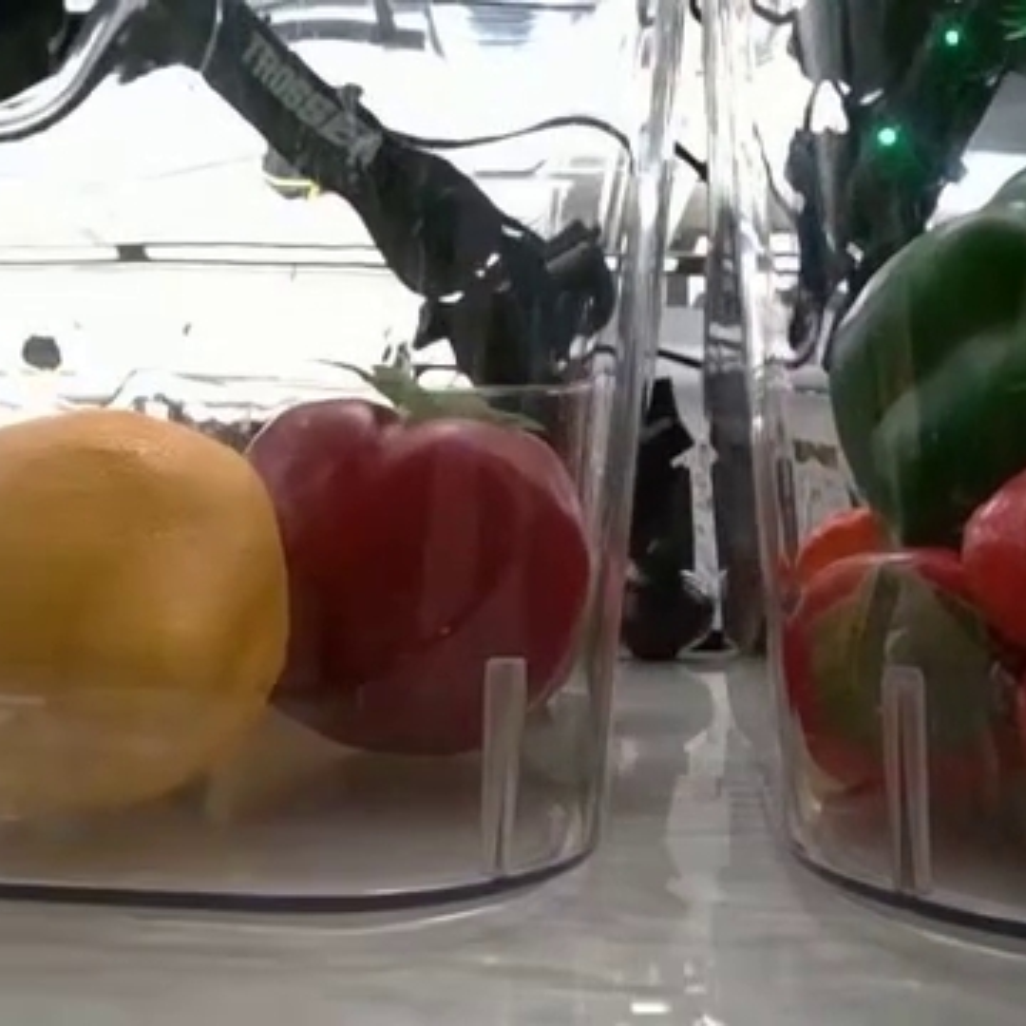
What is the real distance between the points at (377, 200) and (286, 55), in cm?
9.1
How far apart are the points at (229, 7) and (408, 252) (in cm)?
15.6
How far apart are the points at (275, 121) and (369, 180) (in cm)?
5.9
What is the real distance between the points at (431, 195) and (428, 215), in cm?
1.2
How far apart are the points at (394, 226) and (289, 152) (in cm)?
7.6
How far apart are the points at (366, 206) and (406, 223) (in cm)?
3.1
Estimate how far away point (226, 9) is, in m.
0.500
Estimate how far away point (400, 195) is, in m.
0.522
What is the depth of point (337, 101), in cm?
52.2
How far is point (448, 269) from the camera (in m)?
0.535
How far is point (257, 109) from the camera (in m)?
0.514
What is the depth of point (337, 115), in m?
0.521
